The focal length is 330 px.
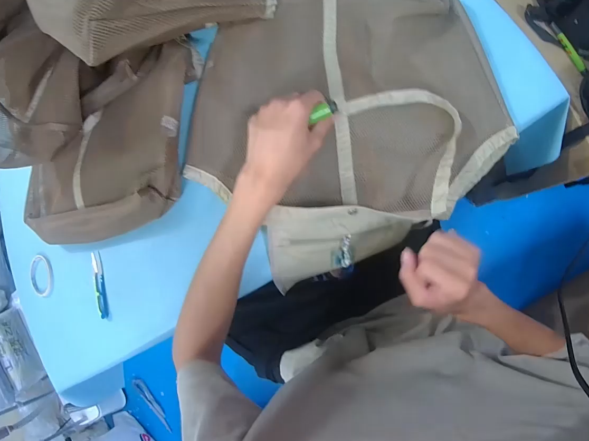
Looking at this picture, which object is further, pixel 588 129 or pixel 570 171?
pixel 570 171

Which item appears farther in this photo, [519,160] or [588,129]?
[519,160]

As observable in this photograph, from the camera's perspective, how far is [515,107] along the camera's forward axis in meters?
0.396

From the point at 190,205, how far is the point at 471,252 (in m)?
0.403

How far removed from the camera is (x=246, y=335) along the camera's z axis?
61.8 centimetres

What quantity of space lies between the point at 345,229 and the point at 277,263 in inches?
4.18

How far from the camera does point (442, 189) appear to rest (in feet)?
1.203

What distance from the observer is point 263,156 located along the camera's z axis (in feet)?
1.205

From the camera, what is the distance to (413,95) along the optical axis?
406 millimetres

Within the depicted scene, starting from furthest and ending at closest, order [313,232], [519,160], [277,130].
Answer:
[519,160] > [313,232] > [277,130]

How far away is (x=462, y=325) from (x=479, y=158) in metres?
0.301

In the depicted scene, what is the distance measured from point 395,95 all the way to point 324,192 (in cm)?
16.7

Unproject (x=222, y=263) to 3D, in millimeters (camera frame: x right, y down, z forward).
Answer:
(-83, 49, 362)

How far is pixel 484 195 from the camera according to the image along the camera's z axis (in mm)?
922

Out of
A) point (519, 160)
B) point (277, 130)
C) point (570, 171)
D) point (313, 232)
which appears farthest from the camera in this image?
point (519, 160)

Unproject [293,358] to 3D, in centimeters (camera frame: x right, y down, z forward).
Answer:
(-0.6, 25.4, 56.0)

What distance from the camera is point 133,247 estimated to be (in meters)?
0.505

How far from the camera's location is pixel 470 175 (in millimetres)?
404

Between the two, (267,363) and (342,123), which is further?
(267,363)

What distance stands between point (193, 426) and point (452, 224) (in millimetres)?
1119

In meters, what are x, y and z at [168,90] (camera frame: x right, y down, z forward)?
(-0.197, -0.199, 0.445)

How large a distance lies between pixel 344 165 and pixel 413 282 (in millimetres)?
185

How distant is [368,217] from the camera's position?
1.388ft
